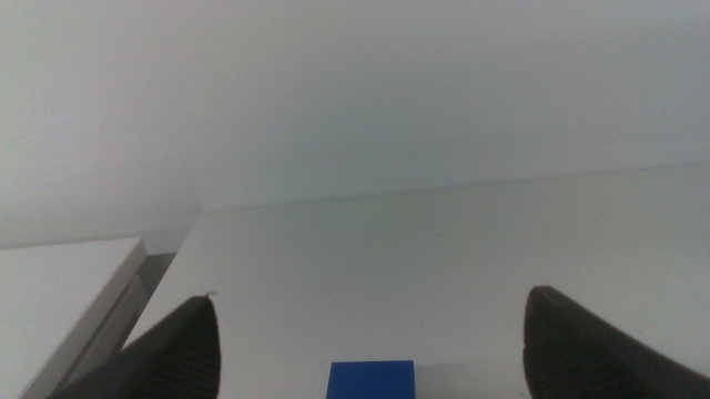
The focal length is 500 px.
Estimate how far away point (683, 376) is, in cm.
7.8
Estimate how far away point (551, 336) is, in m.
0.104
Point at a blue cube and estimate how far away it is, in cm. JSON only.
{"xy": [363, 380], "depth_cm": 29.2}
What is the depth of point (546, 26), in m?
0.557
